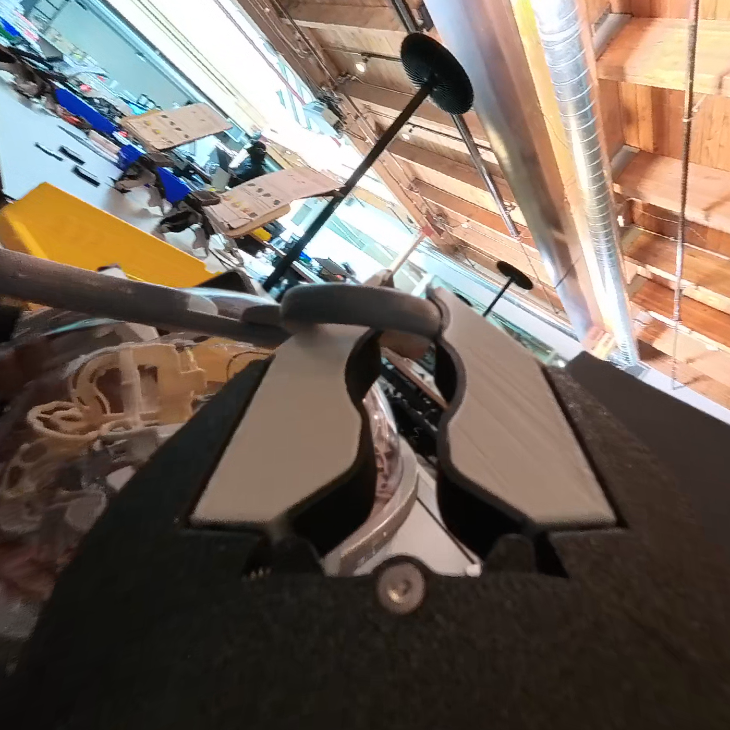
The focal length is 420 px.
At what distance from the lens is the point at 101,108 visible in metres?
3.987

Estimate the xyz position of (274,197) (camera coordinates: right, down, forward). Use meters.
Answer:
(-0.301, -0.600, 1.473)

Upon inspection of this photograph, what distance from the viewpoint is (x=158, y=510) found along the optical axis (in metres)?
0.072

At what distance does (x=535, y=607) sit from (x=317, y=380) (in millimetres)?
58

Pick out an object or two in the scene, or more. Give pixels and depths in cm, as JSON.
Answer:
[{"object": "grey loop handle", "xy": [363, 302], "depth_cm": 10.3}, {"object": "yellow bin", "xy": [86, 234], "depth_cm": 57.4}]

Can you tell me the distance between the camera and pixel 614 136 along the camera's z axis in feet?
10.610

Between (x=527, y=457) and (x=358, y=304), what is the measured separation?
53 mm

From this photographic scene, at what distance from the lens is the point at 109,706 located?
0.050m

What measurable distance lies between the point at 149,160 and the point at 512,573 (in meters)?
1.521

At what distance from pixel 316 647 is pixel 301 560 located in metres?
0.013

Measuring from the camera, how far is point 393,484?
255 millimetres

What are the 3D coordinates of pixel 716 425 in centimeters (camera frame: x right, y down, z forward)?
(52.1, 8.7, 56.8)

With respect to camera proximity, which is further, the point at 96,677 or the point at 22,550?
the point at 22,550

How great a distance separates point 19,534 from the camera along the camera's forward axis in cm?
19.3

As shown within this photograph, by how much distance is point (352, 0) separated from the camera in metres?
4.354

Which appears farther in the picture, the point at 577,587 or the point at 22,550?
the point at 22,550

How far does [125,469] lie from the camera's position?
0.189 m
